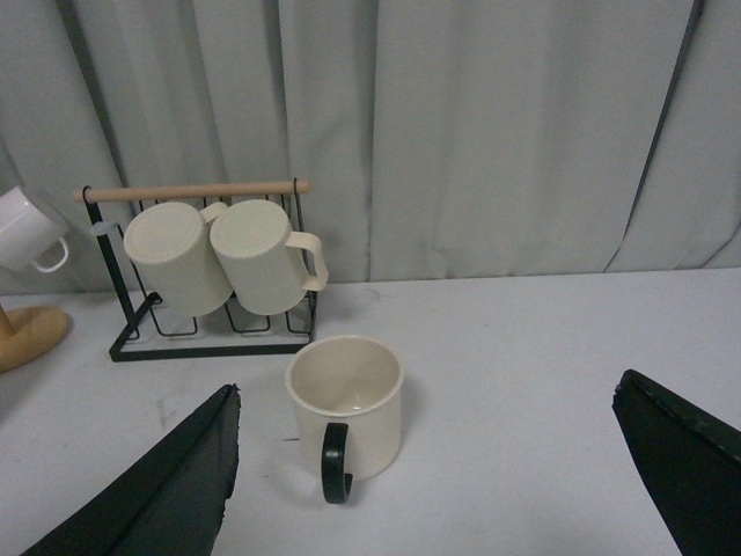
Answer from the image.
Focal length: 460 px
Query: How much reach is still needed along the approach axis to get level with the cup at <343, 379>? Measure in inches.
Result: 9.9 inches
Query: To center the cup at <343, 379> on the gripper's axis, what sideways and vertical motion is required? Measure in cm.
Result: 3.5 centimetres left; 22.4 centimetres down
